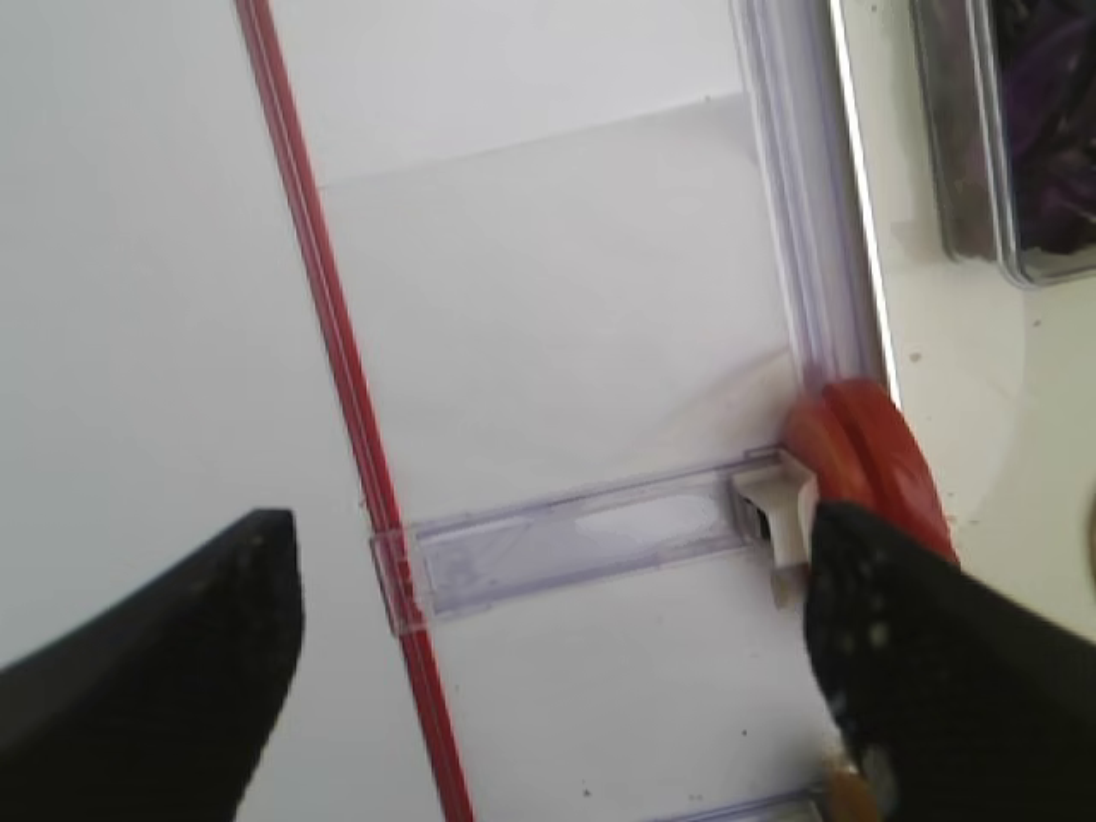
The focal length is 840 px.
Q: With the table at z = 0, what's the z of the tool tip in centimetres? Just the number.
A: 18.2
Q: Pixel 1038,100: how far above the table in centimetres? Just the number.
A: 3.0
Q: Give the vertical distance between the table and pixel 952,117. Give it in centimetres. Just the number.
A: 1.8
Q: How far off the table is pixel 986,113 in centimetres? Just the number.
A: 3.6
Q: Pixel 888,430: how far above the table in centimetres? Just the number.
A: 5.6
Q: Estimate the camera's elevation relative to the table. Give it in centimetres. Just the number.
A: 29.7
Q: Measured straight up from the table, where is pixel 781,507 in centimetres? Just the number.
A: 4.1
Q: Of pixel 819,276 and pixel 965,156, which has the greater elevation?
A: pixel 965,156
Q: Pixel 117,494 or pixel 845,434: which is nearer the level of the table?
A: pixel 117,494
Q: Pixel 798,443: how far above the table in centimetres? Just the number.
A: 3.5
